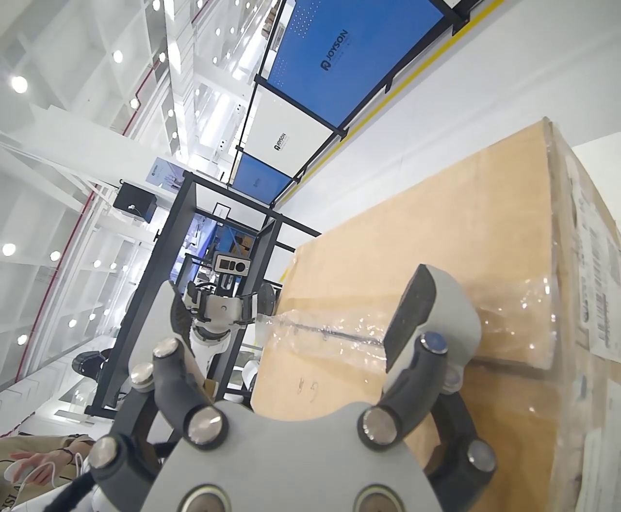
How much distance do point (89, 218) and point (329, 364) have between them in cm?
540.7

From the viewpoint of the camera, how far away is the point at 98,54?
10.424ft

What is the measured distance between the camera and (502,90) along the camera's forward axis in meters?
1.022

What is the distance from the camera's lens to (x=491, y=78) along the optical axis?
1.099 meters

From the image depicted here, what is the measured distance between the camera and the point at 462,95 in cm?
123.1

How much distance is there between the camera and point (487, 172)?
4.81 inches

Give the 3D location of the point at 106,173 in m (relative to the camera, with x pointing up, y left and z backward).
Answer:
(1.105, 2.647, -3.025)

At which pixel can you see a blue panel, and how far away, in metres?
(367, 73), 1.757 metres

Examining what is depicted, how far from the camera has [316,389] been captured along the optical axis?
196 mm

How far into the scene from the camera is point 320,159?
2.792m

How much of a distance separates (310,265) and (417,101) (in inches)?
72.65

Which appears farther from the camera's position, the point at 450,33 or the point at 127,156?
the point at 127,156

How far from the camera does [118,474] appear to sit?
0.174ft

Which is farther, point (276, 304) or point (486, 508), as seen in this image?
point (276, 304)

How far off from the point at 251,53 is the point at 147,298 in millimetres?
5904

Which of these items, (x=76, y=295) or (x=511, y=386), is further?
(x=76, y=295)

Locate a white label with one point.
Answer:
(594, 271)

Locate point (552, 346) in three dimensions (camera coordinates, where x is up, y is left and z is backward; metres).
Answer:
(-0.032, -0.090, -0.079)

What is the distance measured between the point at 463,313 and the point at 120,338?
0.877 metres

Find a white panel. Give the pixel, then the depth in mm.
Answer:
[286, 140], 2562 mm
